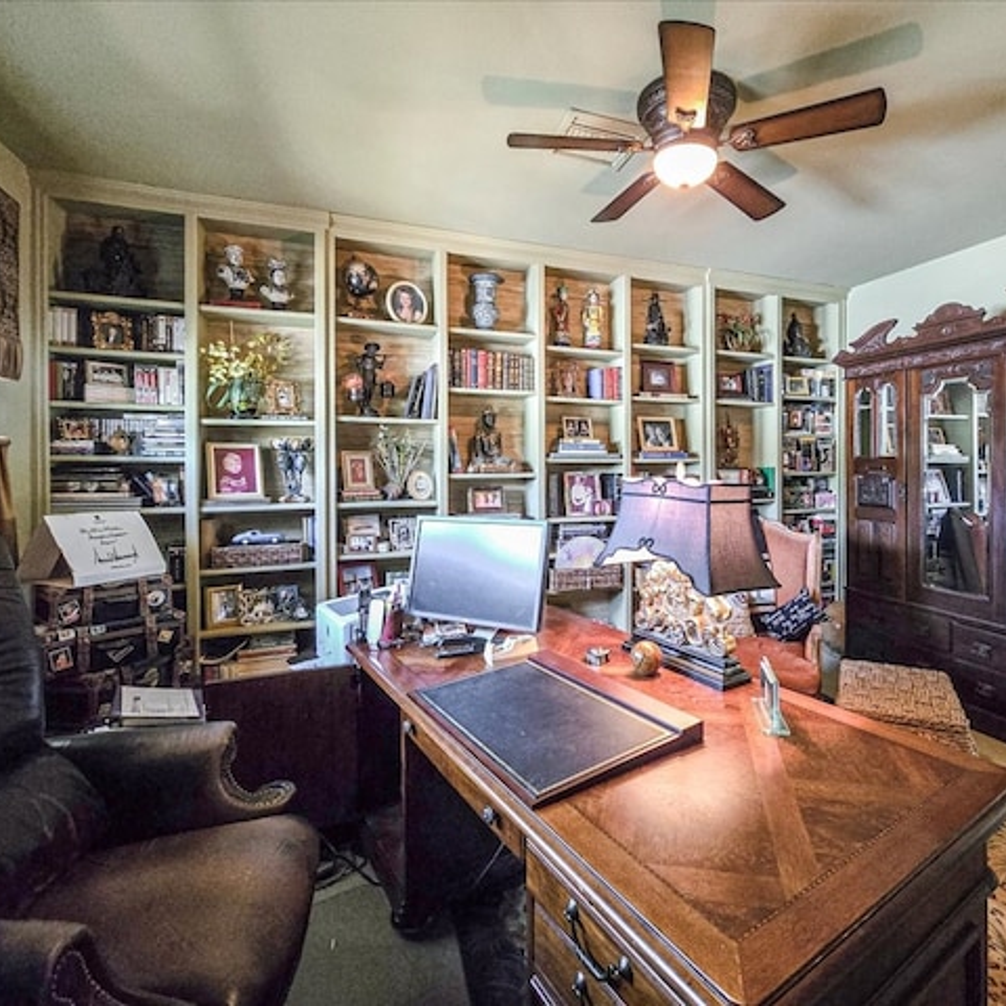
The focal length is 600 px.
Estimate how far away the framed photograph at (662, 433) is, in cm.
393.0
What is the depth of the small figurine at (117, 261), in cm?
275.6
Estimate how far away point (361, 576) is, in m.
3.172
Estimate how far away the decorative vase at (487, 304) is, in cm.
344.5
